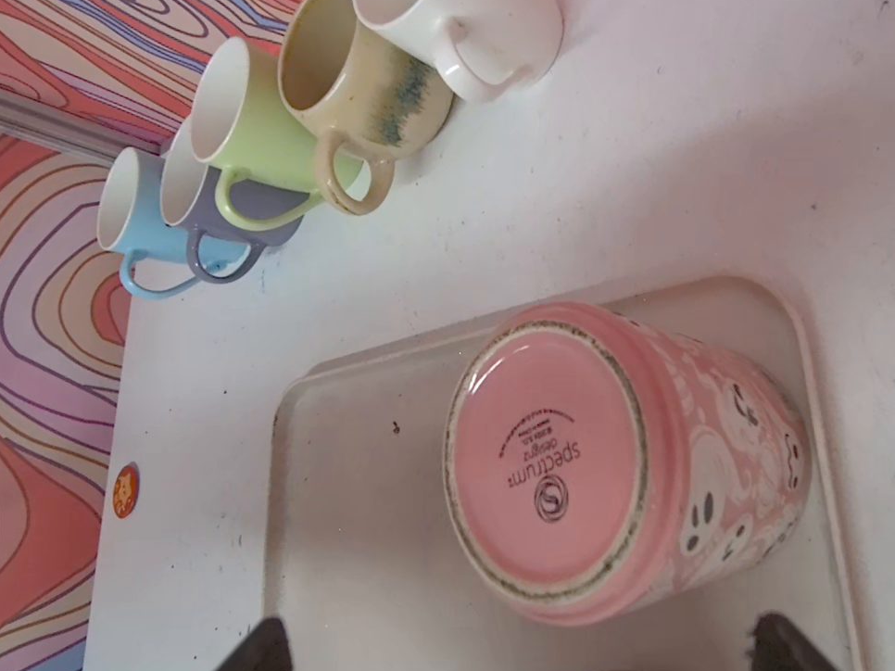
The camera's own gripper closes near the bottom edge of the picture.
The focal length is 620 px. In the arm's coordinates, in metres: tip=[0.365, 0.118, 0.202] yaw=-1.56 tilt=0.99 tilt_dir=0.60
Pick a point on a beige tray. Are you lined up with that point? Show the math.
Beige tray: at (408, 642)
Going straight down, the gripper lands at: (824, 561)
Gap right in the image ≈ -0.229 m
Gap up in the image ≈ -0.052 m
Image right, in the arm's axes = (cos(yaw), sin(yaw)) = (cos(-1.56), sin(-1.56)) = (0.011, -1.000)
Image up, in the arm's axes = (-sin(yaw), cos(yaw)) = (1.000, 0.011)
Move = gap right × image right + gap up × image up = -0.229 × (0.011, -1.000) + (-0.052) × (1.000, 0.011) = (-0.055, 0.228) m
New position = tip + move = (0.365, 0.118) + (-0.055, 0.228) = (0.310, 0.346) m
Distance to move = √((-0.055)² + 0.228²) = 0.235 m
Lined up (within 0.02 m)? 0.235 ≥ 0.02, so no
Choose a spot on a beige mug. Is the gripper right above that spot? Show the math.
Beige mug: at (371, 98)
Going straight down, the gripper lands at: (824, 561)
Gap right in the image ≈ -0.194 m
Gap up in the image ≈ 0.229 m
Image right, in the arm's axes = (cos(yaw), sin(yaw)) = (cos(-1.56), sin(-1.56)) = (0.011, -1.000)
Image up, in the arm's axes = (-sin(yaw), cos(yaw)) = (1.000, 0.011)
Move = gap right × image right + gap up × image up = -0.194 × (0.011, -1.000) + 0.229 × (1.000, 0.011) = (0.227, 0.197) m
New position = tip + move = (0.365, 0.118) + (0.227, 0.197) = (0.592, 0.315) m
Distance to move = √(0.227² + 0.197²) = 0.301 m
Lined up (within 0.02 m)? 0.301 ≥ 0.02, so no
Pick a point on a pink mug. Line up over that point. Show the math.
Pink mug: at (630, 449)
Going straight down, the gripper lands at: (824, 561)
Gap right in the image ≈ -0.014 m
Gap up in the image ≈ 0.032 m
Image right, in the arm's axes = (cos(yaw), sin(yaw)) = (cos(-1.56), sin(-1.56)) = (0.011, -1.000)
Image up, in the arm's axes = (-sin(yaw), cos(yaw)) = (1.000, 0.011)
Move = gap right × image right + gap up × image up = -0.014 × (0.011, -1.000) + 0.032 × (1.000, 0.011) = (0.032, 0.014) m
New position = tip + move = (0.365, 0.118) + (0.032, 0.014) = (0.397, 0.132) m
Distance to move = √(0.032² + 0.014²) = 0.035 m
Lined up before moving (within 0.02 m)? 0.035 ≥ 0.02, so no
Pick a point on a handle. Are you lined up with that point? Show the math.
Handle: at (334, 137)
Going straight down, the gripper lands at: (824, 561)
Gap right in the image ≈ -0.222 m
Gap up in the image ≈ 0.213 m
Image right, in the arm's axes = (cos(yaw), sin(yaw)) = (cos(-1.56), sin(-1.56)) = (0.011, -1.000)
Image up, in the arm's axes = (-sin(yaw), cos(yaw)) = (1.000, 0.011)
Move = gap right × image right + gap up × image up = -0.222 × (0.011, -1.000) + 0.213 × (1.000, 0.011) = (0.211, 0.224) m
New position = tip + move = (0.365, 0.118) + (0.211, 0.224) = (0.576, 0.342) m
Distance to move = √(0.211² + 0.224²) = 0.308 m
Lined up (within 0.02 m)? 0.308 ≥ 0.02, so no
